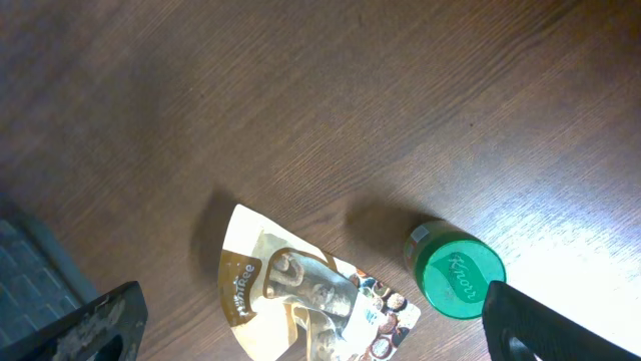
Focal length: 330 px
how far till the fingertips are even with the green-lidded jar
A) 7cm
B) 13cm
C) 24cm
D) 44cm
=> B
Tell me the sideways distance I'd have to cover to line up with the green-lidded jar.
A) right by 11cm
B) left by 11cm
=> A
Which way must you shift to be aligned with the snack pouch: left or right?
A) left
B) right
=> A
depth of the snack pouch
A) 152cm
B) 31cm
C) 53cm
D) 90cm
=> B
